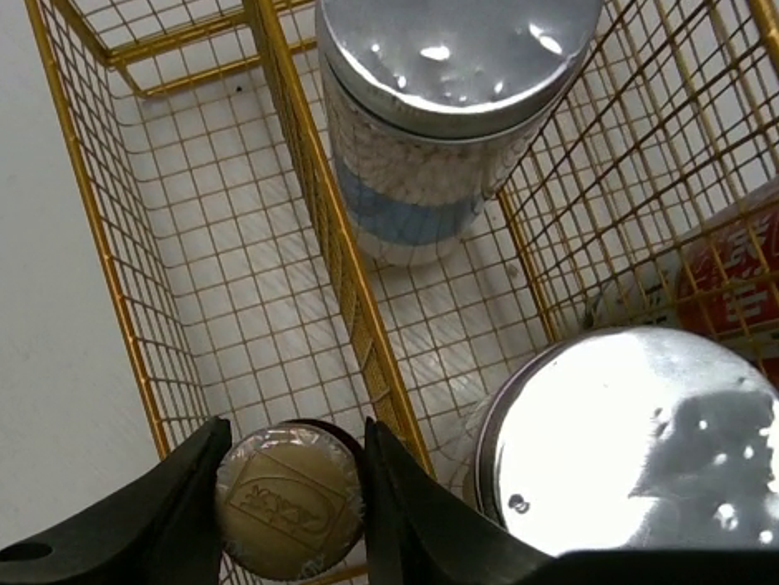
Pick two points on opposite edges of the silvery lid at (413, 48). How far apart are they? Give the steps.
True span ≈ 5.3 cm
Edge pixels: (320, 48), (587, 48)
Span in pixels = 587 − 320 = 267 px
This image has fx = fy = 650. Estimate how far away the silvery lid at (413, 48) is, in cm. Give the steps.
Distance = focal length × true span / span in pixels = 650 × 5.3 / 267 = 12.9 cm
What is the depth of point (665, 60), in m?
0.28
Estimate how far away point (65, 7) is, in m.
0.24
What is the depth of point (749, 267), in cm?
14.1
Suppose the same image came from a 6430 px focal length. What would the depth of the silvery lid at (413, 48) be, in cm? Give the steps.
Distance = focal length × true span / span in pixels = 6430 × 5.3 / 267 = 127.6 cm
